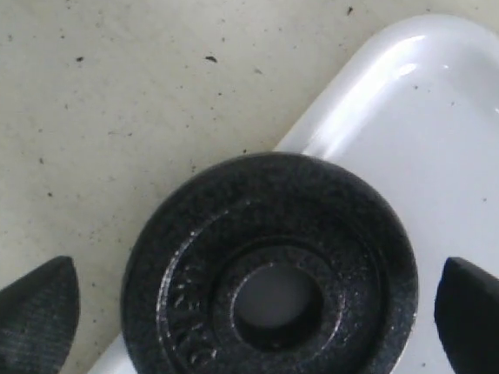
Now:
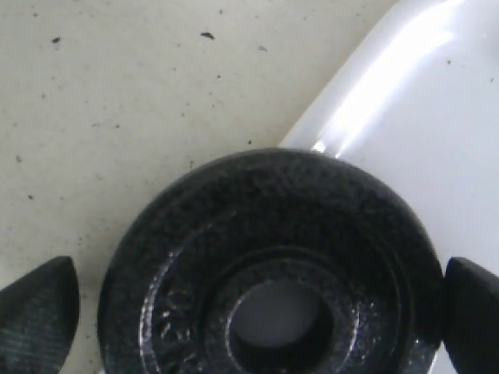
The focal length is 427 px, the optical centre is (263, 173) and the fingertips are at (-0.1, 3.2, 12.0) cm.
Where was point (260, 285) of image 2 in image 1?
[265, 267]
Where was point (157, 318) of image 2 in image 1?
[173, 289]
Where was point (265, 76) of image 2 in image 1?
[260, 94]
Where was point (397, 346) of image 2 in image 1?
[376, 331]
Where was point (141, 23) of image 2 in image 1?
[154, 46]
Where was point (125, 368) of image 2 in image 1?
[142, 330]
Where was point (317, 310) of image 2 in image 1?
[310, 294]
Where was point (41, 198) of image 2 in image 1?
[59, 196]
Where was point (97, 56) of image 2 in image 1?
[115, 73]
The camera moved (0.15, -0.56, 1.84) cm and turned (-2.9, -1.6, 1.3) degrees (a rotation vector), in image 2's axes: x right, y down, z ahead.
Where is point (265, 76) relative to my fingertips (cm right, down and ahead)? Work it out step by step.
Match in image 1: (260, 94)
Lens distortion: small
With the camera's turn undone = (260, 94) rotated by (2.9, 1.6, -1.3) degrees = (270, 71)
Parallax in x = 270 − 265 = 5 px, too small to triangulate
Estimated depth ≈ 12.3 cm
Right of the camera = (x − centre x) × depth ÷ focal length = (265 − 263) × 12.3 ÷ 427 = 0.1 cm
Down from the camera = (y − centre y) × depth ÷ focal length = (76 − 173) × 12.3 ÷ 427 = -2.8 cm
Offset = (right, down, depth) − fingertips = (0.1, -2.8, 12.3) − (-0.1, 3.2, 12.0) = (0.2, -6.0, 0.3) cm
Would the fingertips close on that exact spot? no
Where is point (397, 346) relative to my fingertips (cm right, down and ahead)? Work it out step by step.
Match in image 1: (376, 331)
Lens distortion: small
With the camera's turn undone = (376, 331) rotated by (2.9, 1.6, -1.3) degrees = (390, 305)
Parallax in y = 305 − 346 = -41 px
Pixels from centre = 305 − 173 = 132 px
Depth = (focal length × move down − pixels from centre × move ahead) ÷ parallax = (427 × (-0.56) − 132 × 1.84) ÷ (-41) = (-239.12 − 242.88) ÷ (-41) = -482 ÷ (-41) = 11.8 cm
Right of the camera = (x − centre x) × depth ÷ focal length = (397 − 263) × 11.8 ÷ 427 = 3.7 cm
Down from the camera = (y − centre y) × depth ÷ focal length = (346 − 173) × 11.8 ÷ 427 = 4.8 cm
Offset = (right, down, depth) − fingertips = (3.7, 4.8, 11.8) − (-0.1, 3.2, 12.0) = (3.8, 1.6, -0.2) cm
Would the fingertips close on that exact spot? maybe
